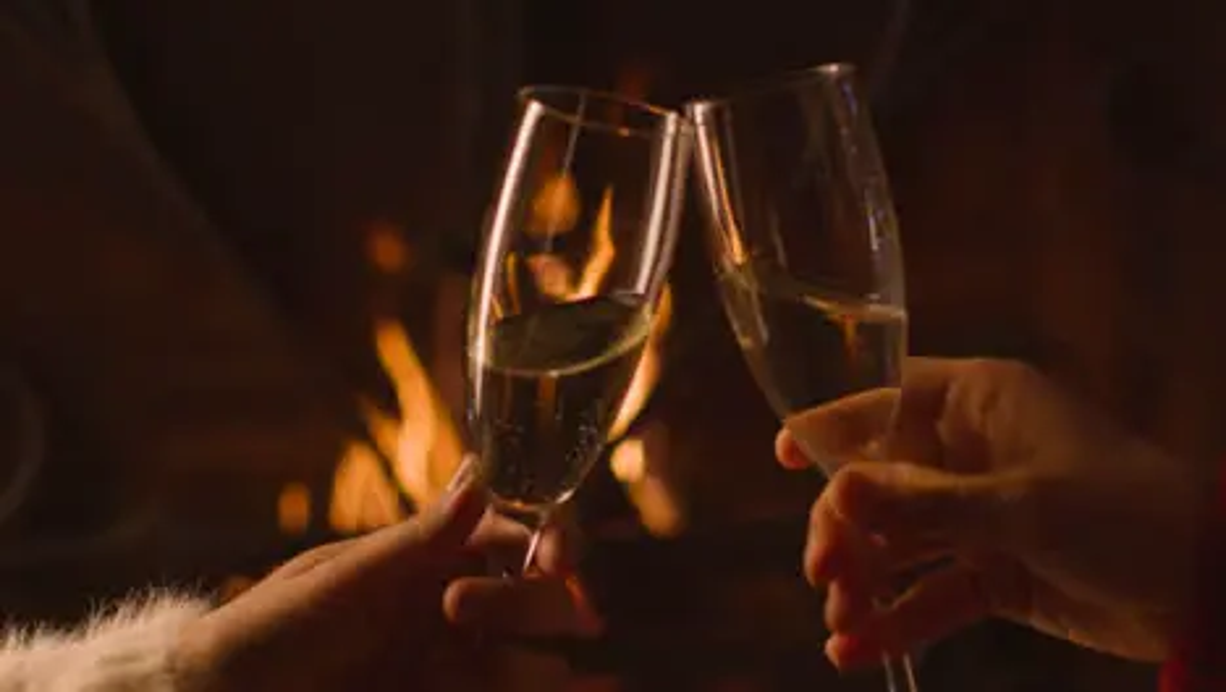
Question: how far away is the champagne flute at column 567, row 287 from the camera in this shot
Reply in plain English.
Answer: Measured from the camera, the champagne flute at column 567, row 287 is 81.5 cm away.

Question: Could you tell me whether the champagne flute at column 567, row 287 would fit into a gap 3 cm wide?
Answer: No.

